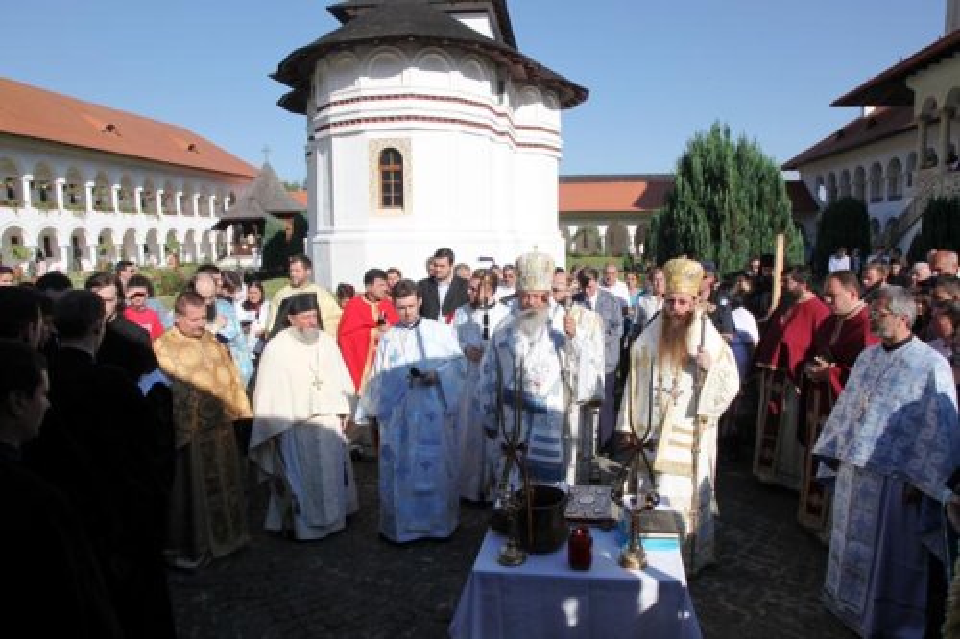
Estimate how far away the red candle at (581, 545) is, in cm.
301.8
